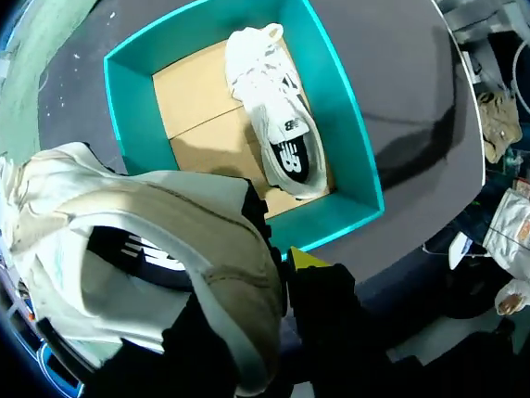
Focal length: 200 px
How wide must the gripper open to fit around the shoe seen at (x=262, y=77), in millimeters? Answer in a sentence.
To grasp the shoe seen at (x=262, y=77), the gripper must open about 74 mm.
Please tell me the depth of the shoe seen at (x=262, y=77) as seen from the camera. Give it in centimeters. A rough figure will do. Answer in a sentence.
In this image, the depth of the shoe seen at (x=262, y=77) is roughly 24 cm.
